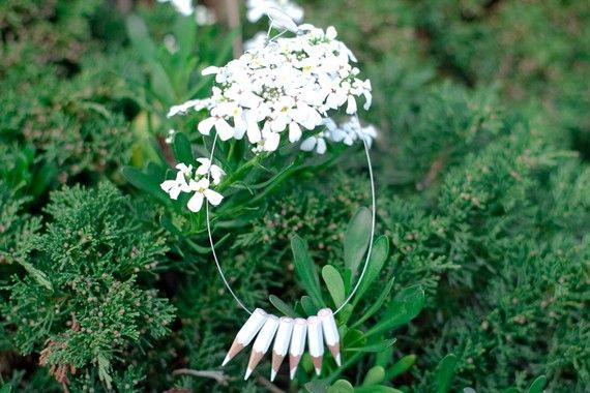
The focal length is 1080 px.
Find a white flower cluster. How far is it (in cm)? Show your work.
Pixel: (283, 89)
Opposite edges: (169, 116), (355, 60)
Span in pixels = sqrt((355 - 169)**2 + (116 - 60)**2) = 194 px
Physical span ~ 9.9 cm
Depth = focal length * physical span / span in pixels = 1080 * 9.9 / 194 = 55.1 cm
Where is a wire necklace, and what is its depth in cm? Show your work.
Pixel: (290, 326)
Opposite edges: (246, 378), (366, 144)
Span in pixels = sqrt((366 - 246)**2 + (378 - 144)**2) = 263 px
Physical span ~ 13.1 cm
Depth = focal length * physical span / span in pixels = 1080 * 13.1 / 263 = 53.8 cm
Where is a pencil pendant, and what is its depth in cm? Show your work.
Pixel: (262, 343)
Opposite edges: (244, 380), (274, 316)
Span in pixels = sqrt((274 - 244)**2 + (380 - 316)**2) = 71 px
Physical span ~ 3.5 cm
Depth = focal length * physical span / span in pixels = 1080 * 3.5 / 71 = 53.2 cm
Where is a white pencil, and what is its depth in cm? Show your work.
Pixel: (281, 344)
Opposite edges: (271, 381), (288, 318)
Span in pixels = sqrt((288 - 271)**2 + (381 - 318)**2) = 65 px
Physical span ~ 3.2 cm
Depth = focal length * physical span / span in pixels = 1080 * 3.2 / 65 = 53.2 cm
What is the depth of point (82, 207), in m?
0.590
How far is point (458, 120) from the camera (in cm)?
73.1
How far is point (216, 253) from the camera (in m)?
0.642
